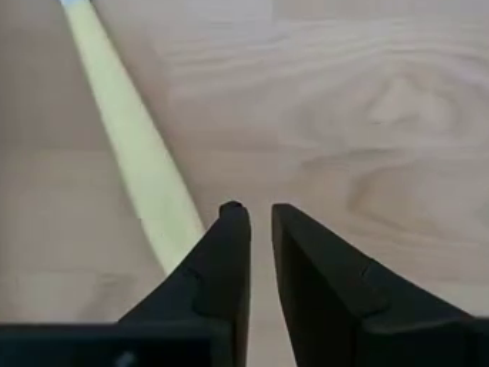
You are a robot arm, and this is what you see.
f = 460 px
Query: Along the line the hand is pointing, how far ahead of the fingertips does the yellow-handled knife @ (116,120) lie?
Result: 7.7 cm from the fingertips.
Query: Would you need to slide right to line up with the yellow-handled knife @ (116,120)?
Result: no
